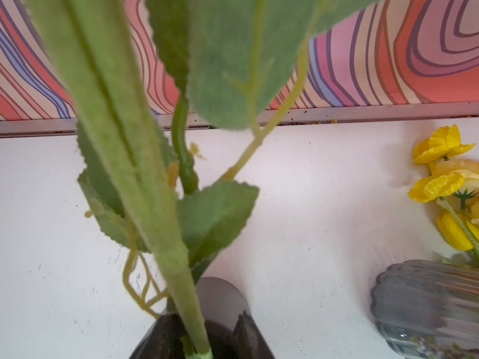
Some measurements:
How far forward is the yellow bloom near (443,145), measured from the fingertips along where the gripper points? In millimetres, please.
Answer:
roughly 239 mm
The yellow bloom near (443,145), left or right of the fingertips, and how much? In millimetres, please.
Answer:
right 302 mm
